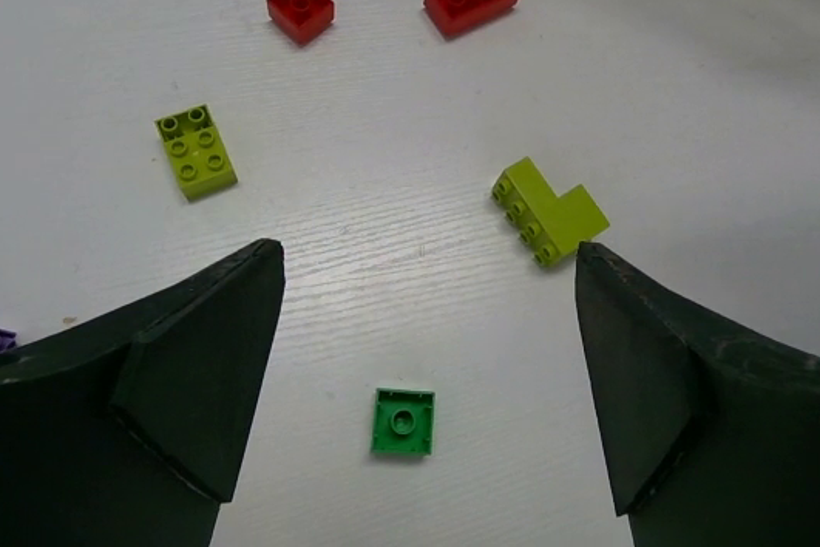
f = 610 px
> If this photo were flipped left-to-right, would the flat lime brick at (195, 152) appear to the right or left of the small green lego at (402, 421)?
Right
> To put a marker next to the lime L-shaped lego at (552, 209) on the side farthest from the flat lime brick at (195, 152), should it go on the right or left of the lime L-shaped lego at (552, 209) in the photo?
Right
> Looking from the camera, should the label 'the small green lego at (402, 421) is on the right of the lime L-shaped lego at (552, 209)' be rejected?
Yes
